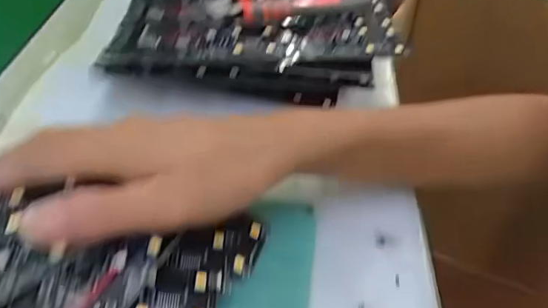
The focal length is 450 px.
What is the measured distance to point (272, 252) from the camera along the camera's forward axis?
26.9 centimetres

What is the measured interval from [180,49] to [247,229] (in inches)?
5.88

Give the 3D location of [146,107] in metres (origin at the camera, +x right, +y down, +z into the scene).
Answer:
(-0.100, -0.037, 0.362)

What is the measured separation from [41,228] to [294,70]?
0.205 meters

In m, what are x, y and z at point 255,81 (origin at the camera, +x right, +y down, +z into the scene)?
(-0.014, -0.056, 0.351)

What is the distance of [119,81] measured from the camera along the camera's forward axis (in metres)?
0.347

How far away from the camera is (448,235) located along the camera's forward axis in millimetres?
587

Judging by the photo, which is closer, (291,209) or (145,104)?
(291,209)

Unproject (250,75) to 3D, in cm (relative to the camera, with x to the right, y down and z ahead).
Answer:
(-1.8, -6.1, 34.7)

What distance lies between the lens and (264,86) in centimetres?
35.4

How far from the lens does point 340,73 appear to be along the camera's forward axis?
0.341 m

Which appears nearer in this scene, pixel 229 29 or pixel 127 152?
pixel 127 152

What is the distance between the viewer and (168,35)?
345 millimetres

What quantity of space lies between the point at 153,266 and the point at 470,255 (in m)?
0.497

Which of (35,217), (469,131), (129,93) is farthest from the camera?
(129,93)

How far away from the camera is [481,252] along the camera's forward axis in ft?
1.926

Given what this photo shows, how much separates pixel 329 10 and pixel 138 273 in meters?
0.253

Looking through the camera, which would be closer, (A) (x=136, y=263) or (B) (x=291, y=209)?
(A) (x=136, y=263)

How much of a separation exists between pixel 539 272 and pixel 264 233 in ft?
1.553

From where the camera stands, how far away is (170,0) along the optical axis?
38.6 cm

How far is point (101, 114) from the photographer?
387 millimetres

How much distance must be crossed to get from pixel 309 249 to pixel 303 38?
0.170 meters

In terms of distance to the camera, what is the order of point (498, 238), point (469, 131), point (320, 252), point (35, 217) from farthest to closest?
point (498, 238), point (469, 131), point (320, 252), point (35, 217)
